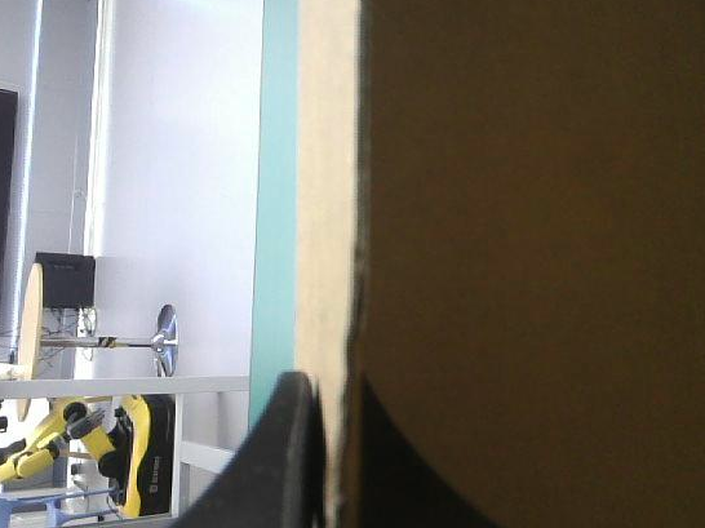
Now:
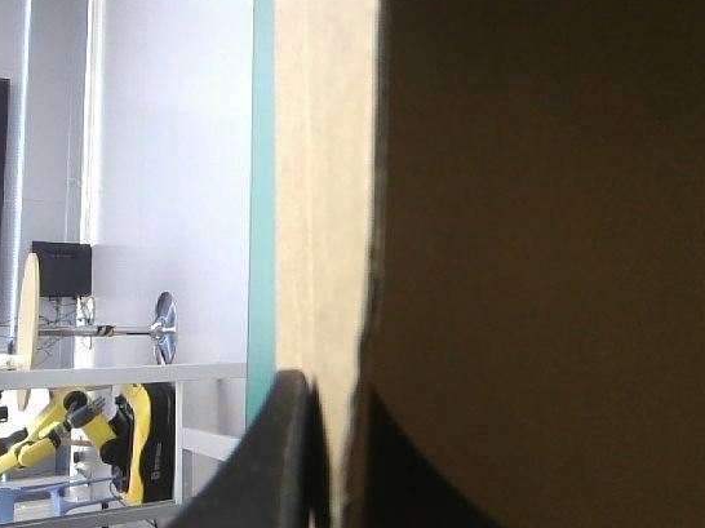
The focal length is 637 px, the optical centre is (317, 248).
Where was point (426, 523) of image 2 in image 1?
on the gripper
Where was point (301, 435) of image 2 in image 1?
on the gripper
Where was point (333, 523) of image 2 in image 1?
on the gripper
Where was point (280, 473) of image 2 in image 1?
on the gripper
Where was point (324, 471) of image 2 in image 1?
on the gripper
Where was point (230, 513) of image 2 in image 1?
on the gripper
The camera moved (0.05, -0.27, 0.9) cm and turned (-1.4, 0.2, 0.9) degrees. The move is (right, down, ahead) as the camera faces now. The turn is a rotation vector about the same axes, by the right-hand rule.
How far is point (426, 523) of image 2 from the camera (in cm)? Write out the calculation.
In image 1: it moves with the camera, so can't triangulate
Depth ≈ 6.9 cm
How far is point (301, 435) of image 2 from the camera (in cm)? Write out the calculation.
In image 1: it moves with the camera, so can't triangulate
Depth ≈ 9.1 cm
